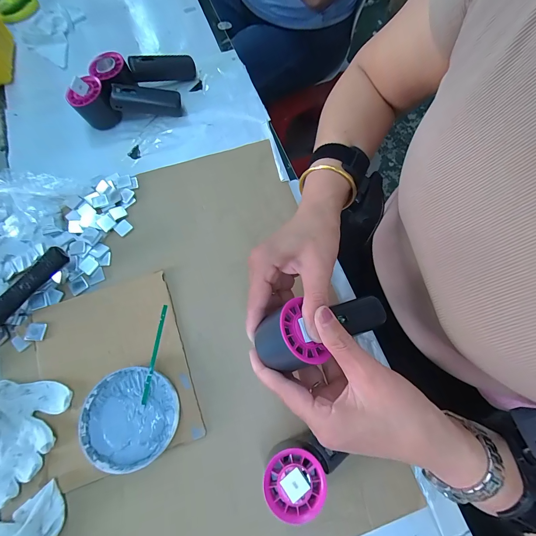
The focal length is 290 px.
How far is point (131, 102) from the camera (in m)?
0.43
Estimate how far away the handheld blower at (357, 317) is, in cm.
28.9
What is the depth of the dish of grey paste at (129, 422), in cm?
31.8
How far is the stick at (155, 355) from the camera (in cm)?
32.6
